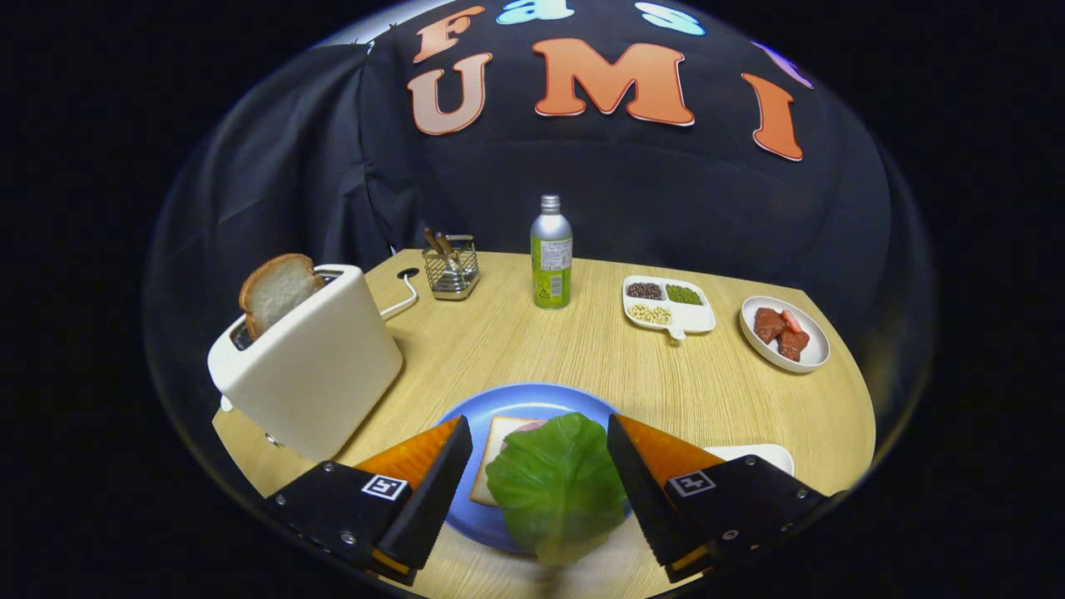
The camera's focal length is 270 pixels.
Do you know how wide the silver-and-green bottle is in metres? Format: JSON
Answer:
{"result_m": 0.061}
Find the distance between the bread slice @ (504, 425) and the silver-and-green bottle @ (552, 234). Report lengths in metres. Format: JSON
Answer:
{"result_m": 0.291}
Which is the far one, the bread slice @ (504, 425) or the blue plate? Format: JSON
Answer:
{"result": "blue plate"}
